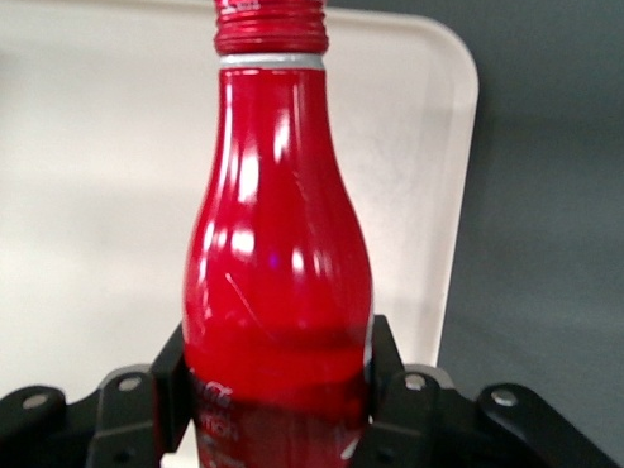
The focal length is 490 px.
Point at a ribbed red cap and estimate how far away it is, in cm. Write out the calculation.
Pixel: (268, 6)
Endpoints: (217, 16), (324, 14)
Apparent span = sqrt((324 - 217)^2 + (16 - 14)^2) = 107 px
Physical span: about 2.2 cm
Depth = focal length * physical span / apparent span = 490 * 2.2 / 107 = 10.1 cm
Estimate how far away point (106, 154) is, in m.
0.276
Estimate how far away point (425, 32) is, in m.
0.248
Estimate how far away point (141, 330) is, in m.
0.274
